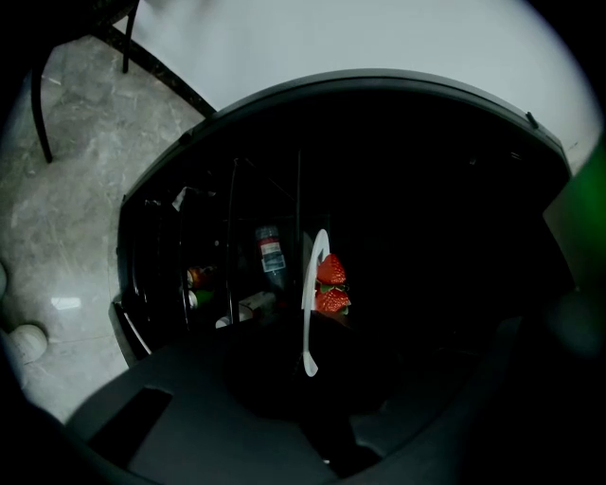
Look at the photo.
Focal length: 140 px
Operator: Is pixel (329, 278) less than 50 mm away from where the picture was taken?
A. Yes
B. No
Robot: B.
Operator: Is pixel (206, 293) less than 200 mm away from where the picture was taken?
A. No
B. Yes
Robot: A.
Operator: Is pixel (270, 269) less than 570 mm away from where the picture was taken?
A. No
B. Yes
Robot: B.
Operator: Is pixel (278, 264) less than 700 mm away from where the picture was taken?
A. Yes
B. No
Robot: A.
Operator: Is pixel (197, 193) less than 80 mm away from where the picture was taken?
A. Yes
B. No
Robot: B.
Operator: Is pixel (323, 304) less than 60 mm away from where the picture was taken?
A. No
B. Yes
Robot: A.
